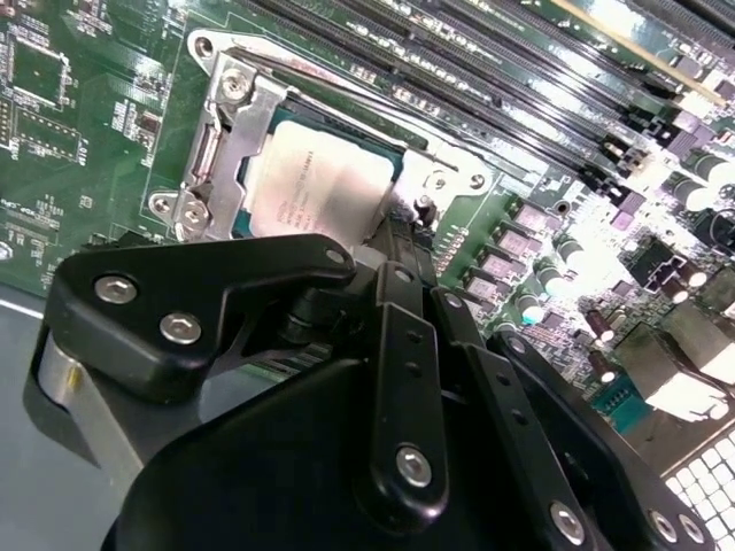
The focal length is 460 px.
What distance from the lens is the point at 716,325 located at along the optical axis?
158mm

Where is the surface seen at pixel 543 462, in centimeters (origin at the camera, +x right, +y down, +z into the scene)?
(2.9, 3.1, 7.4)

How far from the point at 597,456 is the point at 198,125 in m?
0.141

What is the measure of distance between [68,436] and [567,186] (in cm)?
15.2

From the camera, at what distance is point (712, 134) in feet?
0.470

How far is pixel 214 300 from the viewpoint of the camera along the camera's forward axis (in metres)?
0.079

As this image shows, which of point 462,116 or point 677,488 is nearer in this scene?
point 462,116

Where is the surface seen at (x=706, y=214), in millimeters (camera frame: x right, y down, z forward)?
(118, -20, 156)

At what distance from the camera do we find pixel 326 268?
104 mm

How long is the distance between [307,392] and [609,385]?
17.0 cm

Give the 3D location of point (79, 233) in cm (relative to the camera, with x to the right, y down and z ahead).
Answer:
(-10.6, -1.5, 16.7)

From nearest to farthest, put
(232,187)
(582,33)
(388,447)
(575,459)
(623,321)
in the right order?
1. (388,447)
2. (575,459)
3. (582,33)
4. (232,187)
5. (623,321)

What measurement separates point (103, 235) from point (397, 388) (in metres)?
0.141

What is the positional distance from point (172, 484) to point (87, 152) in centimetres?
13.7

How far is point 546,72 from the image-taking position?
133 mm

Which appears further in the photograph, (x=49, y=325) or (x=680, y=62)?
(x=680, y=62)

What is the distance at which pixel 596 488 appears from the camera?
88 millimetres

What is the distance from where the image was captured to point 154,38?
13.3cm

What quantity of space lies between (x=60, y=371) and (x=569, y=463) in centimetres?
9.6

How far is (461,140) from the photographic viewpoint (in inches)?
5.69

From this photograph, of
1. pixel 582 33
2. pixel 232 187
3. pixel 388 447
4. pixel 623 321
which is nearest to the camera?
pixel 388 447

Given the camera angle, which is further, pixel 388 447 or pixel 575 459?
pixel 575 459

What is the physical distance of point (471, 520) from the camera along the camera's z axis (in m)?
0.067
